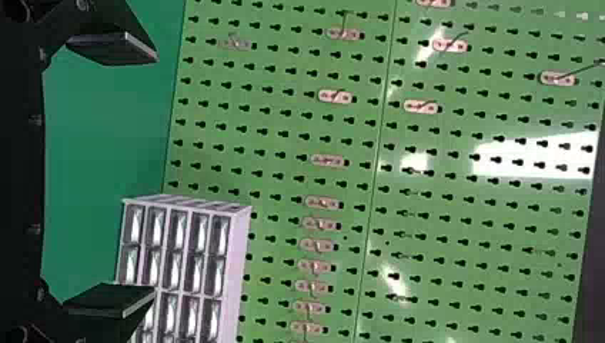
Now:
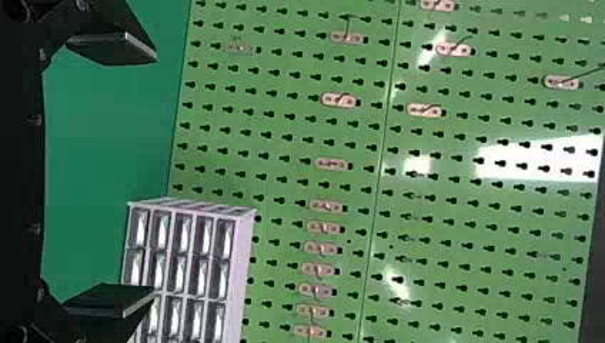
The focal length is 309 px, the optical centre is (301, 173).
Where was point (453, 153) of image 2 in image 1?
[449, 149]
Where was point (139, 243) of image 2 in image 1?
[134, 240]
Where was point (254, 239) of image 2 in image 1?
[250, 236]
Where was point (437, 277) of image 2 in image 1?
[433, 274]
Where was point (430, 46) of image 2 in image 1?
[426, 42]
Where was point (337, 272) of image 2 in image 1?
[333, 268]
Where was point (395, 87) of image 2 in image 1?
[392, 84]
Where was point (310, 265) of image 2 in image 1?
[306, 261]
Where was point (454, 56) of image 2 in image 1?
[450, 52]
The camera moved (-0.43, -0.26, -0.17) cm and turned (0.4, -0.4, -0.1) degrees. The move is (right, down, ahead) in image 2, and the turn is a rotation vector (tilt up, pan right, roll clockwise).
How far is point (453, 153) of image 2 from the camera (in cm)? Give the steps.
In image 1: (449, 149)
Lens distortion: small
With the camera's turn undone = (449, 149) rotated by (-0.4, 0.4, 0.1) degrees = (452, 151)
Parallax in y = 151 − 153 = -2 px, too small to triangulate
Depth ≈ 71.5 cm
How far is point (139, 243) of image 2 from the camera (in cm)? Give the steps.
In image 1: (134, 240)
Lens distortion: small
With the camera's turn undone = (134, 240) rotated by (-0.4, 0.4, 0.1) degrees = (136, 242)
Parallax in x = 136 − 139 = -3 px, too small to triangulate
Depth ≈ 58.3 cm
